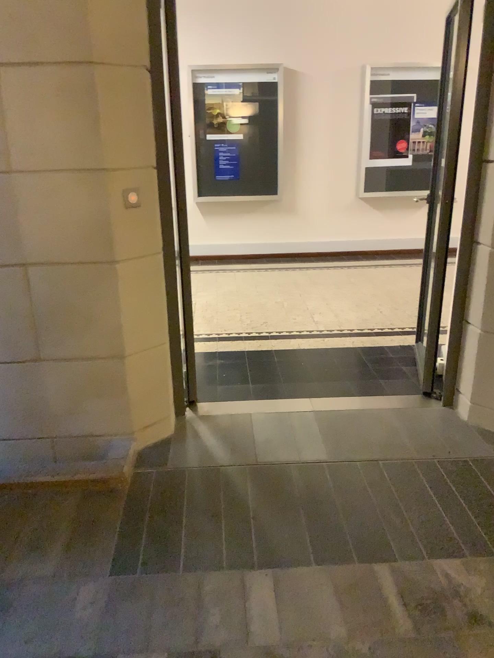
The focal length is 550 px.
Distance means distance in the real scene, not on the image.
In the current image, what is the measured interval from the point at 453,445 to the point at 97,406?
1702 millimetres

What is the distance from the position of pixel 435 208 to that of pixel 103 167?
66.5 inches

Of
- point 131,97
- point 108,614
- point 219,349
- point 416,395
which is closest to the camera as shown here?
point 108,614

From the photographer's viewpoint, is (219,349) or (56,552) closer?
(56,552)

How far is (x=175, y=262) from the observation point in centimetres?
278

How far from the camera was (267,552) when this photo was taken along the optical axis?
1988 mm

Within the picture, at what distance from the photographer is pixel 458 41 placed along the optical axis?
2568mm

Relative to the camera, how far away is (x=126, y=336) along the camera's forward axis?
2496 millimetres

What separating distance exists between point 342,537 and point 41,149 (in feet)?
6.27

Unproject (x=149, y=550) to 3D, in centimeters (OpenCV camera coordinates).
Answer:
(-35, 84, 200)

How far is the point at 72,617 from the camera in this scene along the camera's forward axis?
68.2 inches

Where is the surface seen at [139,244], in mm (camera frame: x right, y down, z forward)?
(-471, -341, 2406)

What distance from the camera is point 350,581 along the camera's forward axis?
1.86 metres

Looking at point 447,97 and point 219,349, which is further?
point 219,349

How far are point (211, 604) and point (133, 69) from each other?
2.02 meters

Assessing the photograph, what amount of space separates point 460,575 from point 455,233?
163cm

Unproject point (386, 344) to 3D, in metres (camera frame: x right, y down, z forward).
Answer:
(1.02, 0.17, 3.99)

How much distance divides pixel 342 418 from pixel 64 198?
1.76 metres

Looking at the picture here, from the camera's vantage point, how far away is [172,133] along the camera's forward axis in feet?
8.48

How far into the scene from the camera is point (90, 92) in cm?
213

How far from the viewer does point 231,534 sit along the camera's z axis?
2.08m

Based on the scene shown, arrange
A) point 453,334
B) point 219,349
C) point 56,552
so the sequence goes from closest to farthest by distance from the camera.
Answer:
1. point 56,552
2. point 453,334
3. point 219,349

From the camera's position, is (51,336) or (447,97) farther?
(447,97)
